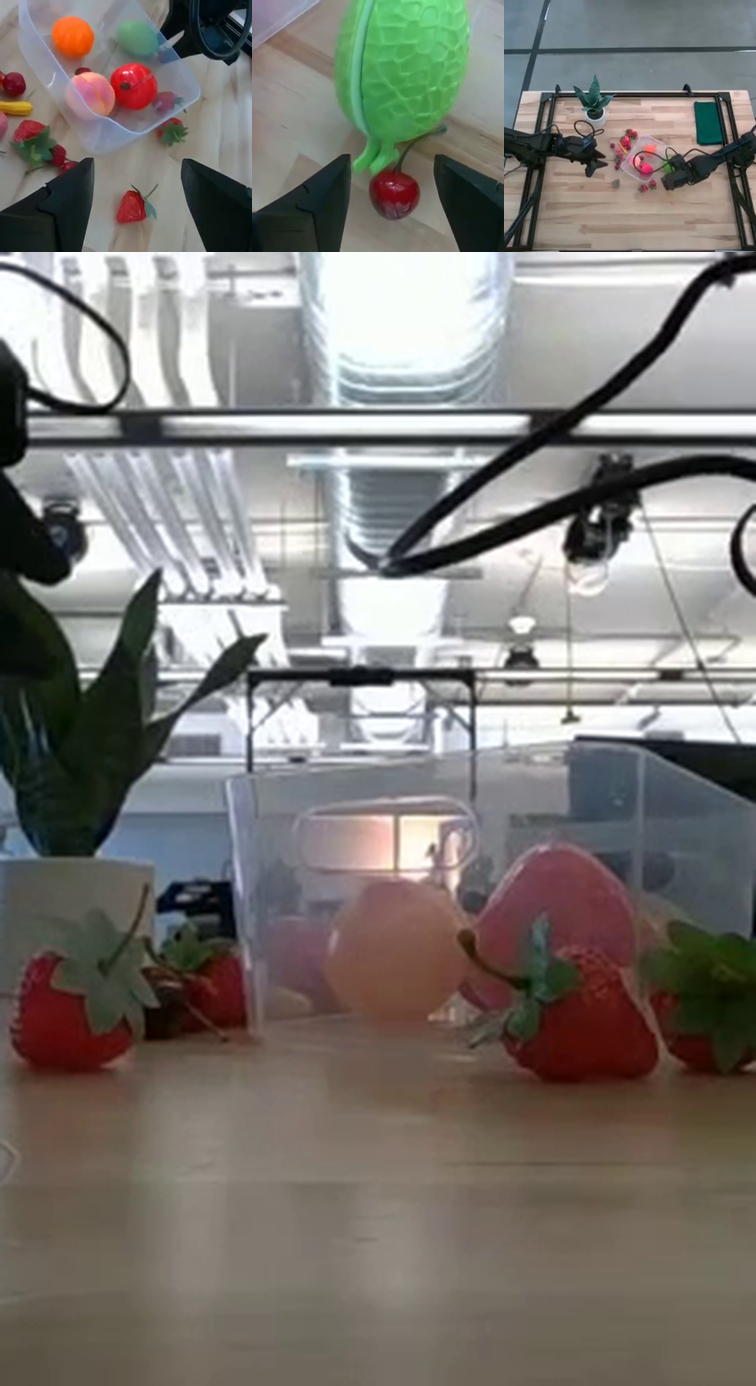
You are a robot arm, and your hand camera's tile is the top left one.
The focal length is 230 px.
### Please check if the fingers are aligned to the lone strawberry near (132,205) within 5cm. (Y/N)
N

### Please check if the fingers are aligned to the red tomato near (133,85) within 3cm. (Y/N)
Y

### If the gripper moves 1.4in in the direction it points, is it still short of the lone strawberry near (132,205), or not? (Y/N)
Y

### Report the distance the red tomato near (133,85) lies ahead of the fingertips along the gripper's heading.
6.7in

